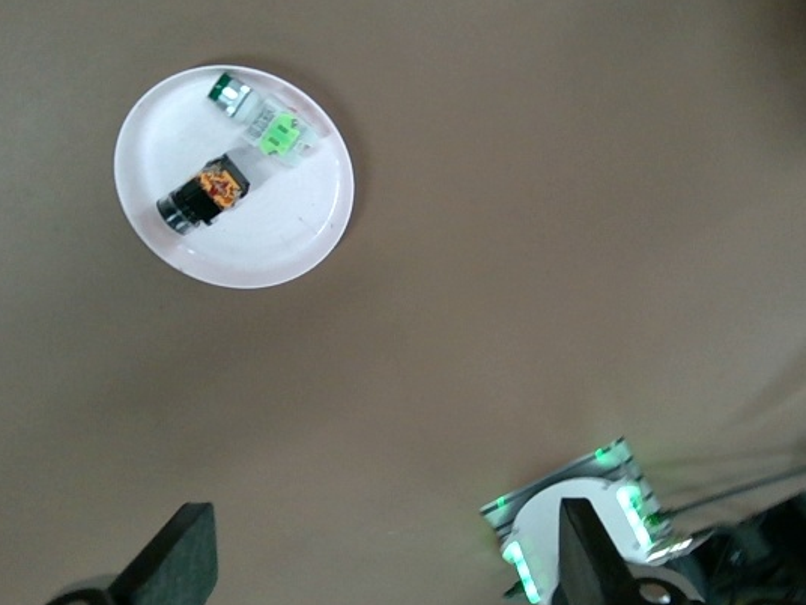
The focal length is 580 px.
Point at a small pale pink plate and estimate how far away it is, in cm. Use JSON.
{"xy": [293, 235], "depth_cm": 51.2}
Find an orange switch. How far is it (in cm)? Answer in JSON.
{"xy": [208, 191], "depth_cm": 45.4}
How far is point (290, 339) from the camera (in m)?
0.562
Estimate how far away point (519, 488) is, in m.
0.706
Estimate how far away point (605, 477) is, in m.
0.717
